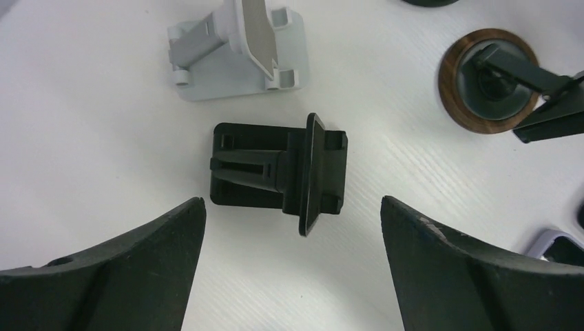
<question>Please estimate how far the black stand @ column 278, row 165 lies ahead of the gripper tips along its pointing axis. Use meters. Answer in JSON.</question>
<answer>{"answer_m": 0.034}</answer>
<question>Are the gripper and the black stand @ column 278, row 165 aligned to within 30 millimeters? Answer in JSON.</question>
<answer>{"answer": true}</answer>
